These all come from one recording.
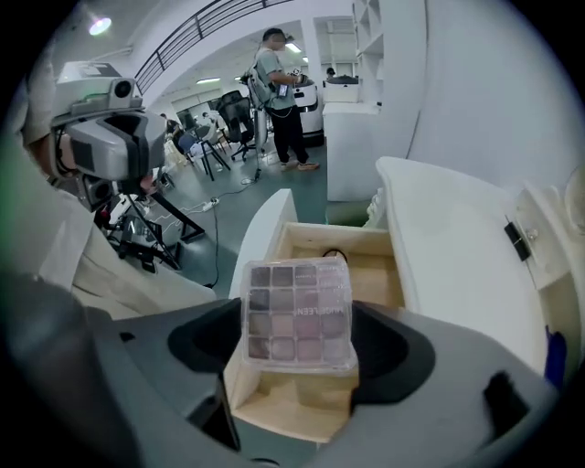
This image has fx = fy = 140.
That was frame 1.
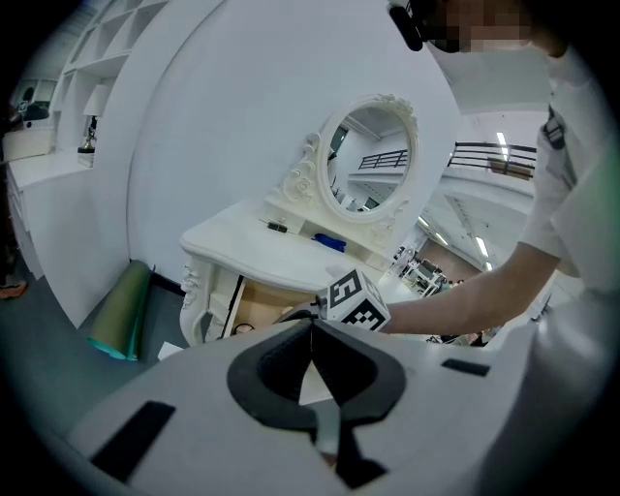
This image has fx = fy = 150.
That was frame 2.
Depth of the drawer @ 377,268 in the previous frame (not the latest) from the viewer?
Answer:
Approximately 10.2 inches.
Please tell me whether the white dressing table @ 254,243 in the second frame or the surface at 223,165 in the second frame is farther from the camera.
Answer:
The surface at 223,165 in the second frame, by depth.
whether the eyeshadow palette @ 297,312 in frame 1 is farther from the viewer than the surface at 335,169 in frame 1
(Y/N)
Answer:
N.
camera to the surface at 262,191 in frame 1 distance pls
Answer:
62.8 inches or so.
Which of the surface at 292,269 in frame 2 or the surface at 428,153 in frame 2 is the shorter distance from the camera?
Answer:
The surface at 292,269 in frame 2 is the nearer one.
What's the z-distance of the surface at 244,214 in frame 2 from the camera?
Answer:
20.9 inches from the camera.
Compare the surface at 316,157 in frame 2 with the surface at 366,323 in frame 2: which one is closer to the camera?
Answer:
The surface at 366,323 in frame 2 is in front.
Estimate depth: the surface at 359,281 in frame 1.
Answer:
9.9 inches.
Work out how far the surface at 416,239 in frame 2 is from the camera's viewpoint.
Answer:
Approximately 207.9 inches.
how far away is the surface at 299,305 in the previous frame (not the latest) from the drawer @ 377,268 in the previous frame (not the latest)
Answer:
Just about 9.4 inches.
